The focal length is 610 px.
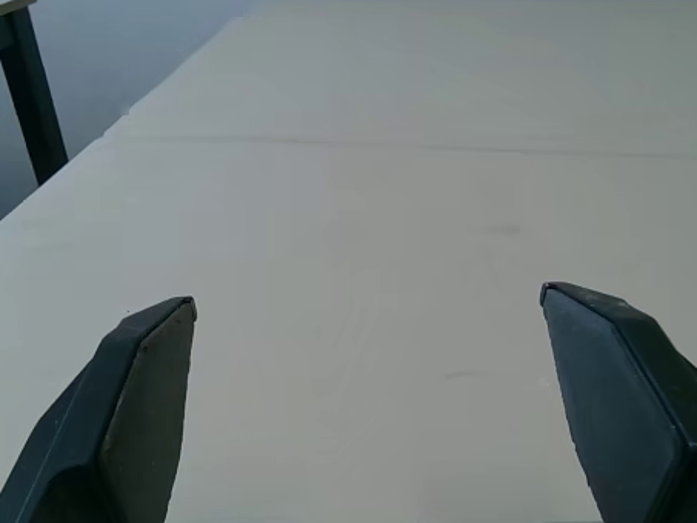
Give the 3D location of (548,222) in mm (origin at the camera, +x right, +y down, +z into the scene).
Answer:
(113, -22, 349)

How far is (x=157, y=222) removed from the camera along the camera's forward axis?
351mm

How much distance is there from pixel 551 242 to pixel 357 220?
10.6 centimetres

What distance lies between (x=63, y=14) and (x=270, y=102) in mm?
1034

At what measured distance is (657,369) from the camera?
3.49 inches

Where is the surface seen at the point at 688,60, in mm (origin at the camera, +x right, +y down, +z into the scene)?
(351, -207, 648)

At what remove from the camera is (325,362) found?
0.806 ft

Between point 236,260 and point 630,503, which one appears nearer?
point 630,503

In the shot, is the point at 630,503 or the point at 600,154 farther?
the point at 600,154

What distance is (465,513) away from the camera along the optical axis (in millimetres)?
185

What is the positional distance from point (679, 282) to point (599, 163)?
0.144 meters

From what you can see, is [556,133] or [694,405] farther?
[556,133]

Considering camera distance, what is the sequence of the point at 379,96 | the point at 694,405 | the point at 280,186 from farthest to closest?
1. the point at 379,96
2. the point at 280,186
3. the point at 694,405

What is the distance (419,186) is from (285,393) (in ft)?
0.653

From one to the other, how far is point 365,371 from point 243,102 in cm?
37.0

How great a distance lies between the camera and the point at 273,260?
1.028 feet

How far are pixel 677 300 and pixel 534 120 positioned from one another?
0.249 m

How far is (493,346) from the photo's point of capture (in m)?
0.255

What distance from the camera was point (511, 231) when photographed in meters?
0.340

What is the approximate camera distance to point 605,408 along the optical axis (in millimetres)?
97

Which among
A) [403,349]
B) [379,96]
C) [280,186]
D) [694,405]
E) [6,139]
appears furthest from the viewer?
[6,139]

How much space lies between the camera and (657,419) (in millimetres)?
84

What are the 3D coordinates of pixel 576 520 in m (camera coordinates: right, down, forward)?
(0.069, 0.079, 0.183)
